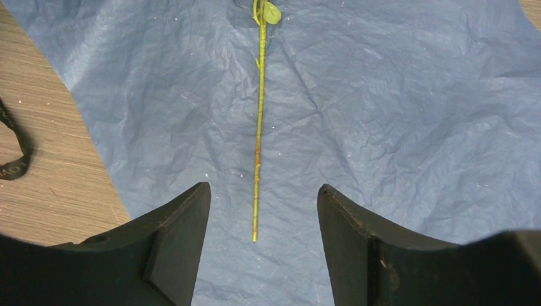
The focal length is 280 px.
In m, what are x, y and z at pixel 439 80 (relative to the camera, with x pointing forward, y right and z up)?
(0.326, 0.205, 0.091)

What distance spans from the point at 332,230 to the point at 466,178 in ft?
0.90

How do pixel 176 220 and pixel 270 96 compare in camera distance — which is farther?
pixel 270 96

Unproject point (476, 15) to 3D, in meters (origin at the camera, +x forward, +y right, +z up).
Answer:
(0.327, 0.250, 0.169)

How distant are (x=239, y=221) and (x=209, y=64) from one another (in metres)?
0.19

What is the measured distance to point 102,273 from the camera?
5.4 cm

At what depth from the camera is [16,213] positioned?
338 mm

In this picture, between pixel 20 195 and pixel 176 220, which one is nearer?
pixel 176 220

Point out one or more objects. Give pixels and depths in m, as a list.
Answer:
- bare green stalk (258, 147): 0.329 m

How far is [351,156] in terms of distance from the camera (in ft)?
1.07

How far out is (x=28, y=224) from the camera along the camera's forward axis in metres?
0.34

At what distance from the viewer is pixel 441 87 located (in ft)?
1.07

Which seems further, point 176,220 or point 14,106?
point 14,106

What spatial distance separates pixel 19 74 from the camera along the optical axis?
0.34 metres

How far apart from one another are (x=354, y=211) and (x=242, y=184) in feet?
0.78

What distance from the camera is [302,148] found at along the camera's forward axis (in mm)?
330

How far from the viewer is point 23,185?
0.34m

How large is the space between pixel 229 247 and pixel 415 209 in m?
0.22
